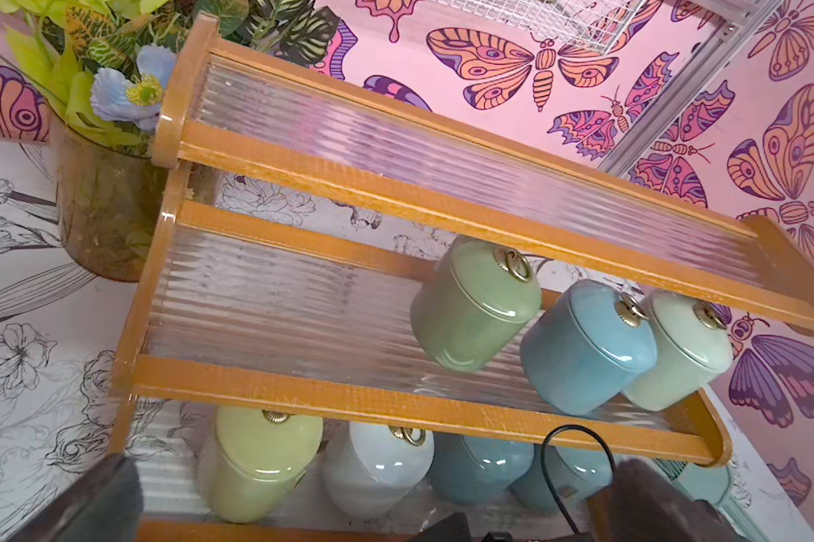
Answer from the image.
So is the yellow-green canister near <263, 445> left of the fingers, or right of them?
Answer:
left
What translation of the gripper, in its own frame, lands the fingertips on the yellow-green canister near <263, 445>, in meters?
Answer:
left 0.078, down 0.197, forward 0.166
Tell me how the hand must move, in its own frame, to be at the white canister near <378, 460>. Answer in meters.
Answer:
right 0.001, down 0.239, forward 0.187
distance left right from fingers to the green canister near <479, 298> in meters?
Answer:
right 0.069
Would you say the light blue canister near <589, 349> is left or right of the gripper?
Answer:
right
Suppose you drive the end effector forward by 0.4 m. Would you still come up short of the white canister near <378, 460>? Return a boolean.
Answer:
false
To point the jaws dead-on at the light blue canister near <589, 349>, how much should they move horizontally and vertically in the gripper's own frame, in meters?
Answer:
right 0.154, down 0.154
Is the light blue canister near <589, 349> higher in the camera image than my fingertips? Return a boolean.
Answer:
true
